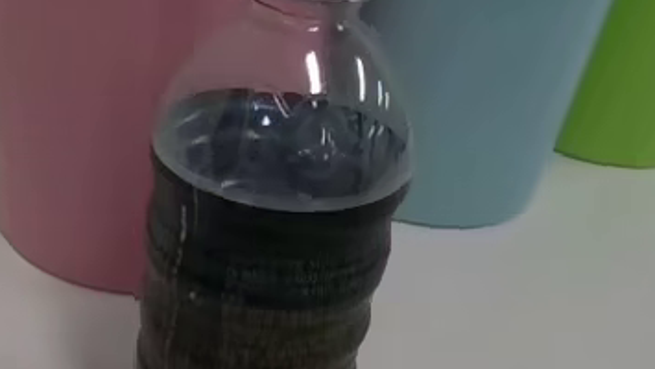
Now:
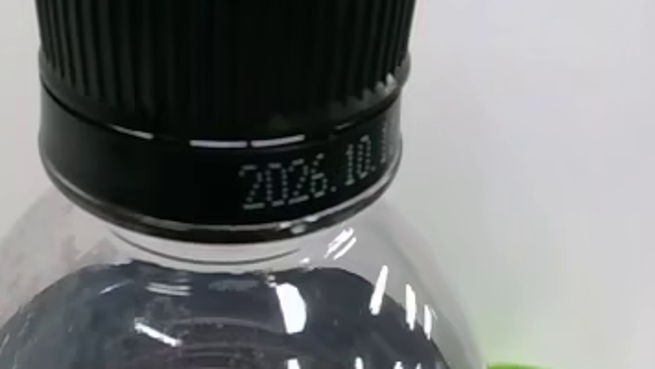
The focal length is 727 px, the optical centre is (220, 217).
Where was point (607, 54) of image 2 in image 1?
out of view
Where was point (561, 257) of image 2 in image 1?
out of view
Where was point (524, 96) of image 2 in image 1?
out of view
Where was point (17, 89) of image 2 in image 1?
out of view
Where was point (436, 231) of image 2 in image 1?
out of view
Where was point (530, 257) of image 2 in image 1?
out of view
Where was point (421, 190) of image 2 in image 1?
out of view
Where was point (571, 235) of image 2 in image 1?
out of view
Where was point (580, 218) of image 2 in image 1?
out of view
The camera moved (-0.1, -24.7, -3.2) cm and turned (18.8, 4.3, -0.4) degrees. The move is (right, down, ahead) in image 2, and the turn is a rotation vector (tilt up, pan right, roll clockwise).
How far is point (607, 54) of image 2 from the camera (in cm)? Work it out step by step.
Same point in image 1: out of view, so can't triangulate
Estimated depth ≈ 55.3 cm
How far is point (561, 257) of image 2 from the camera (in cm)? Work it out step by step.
Same point in image 1: out of view, so can't triangulate
Estimated depth ≈ 60.5 cm
